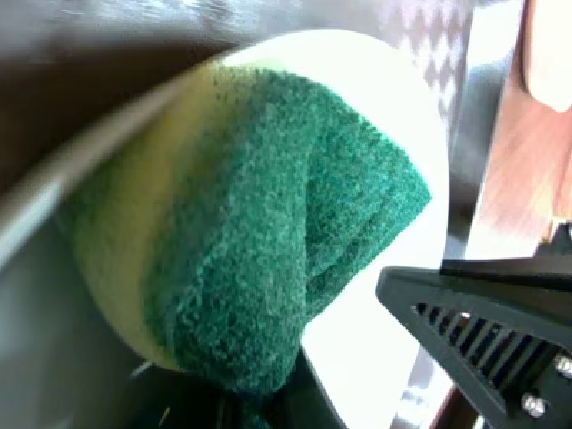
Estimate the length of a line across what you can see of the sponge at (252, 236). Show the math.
Real size ≈ 4.7 cm
Edge pixels: (132, 140), (331, 299)
Apparent size = √((331 - 132)² + (299 - 140)²) = 255 px
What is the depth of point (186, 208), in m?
0.07
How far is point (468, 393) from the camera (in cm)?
16.7
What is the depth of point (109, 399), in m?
0.10
